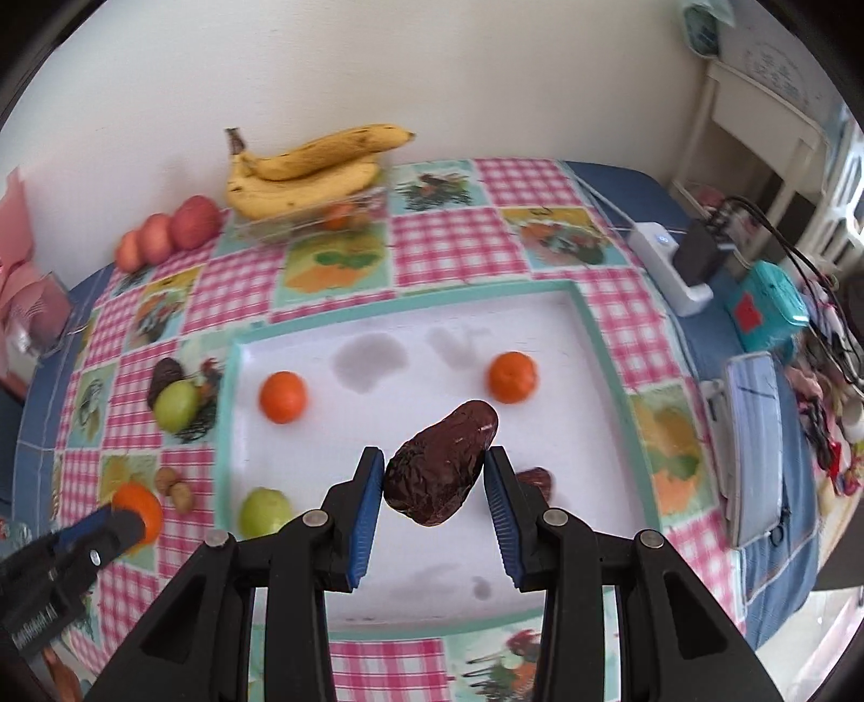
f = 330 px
the dark wrinkled date width across (inches)	1.1
the dark wrinkled date observed depth (inches)	4.3
greater camera distance (the power strip, the green fruit)	power strip
